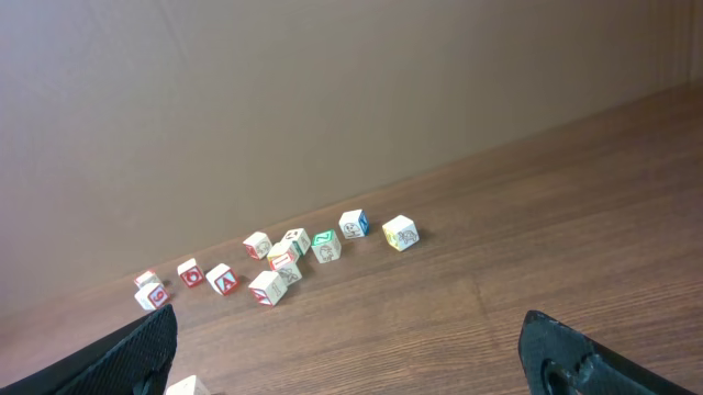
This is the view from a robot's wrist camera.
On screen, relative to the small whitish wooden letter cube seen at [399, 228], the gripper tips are lower.
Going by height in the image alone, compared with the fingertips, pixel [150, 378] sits lower.
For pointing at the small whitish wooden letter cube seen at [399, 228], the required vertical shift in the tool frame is down.
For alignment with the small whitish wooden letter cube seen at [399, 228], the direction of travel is right.
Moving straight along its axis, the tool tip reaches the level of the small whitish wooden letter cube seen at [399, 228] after 31.7 cm.
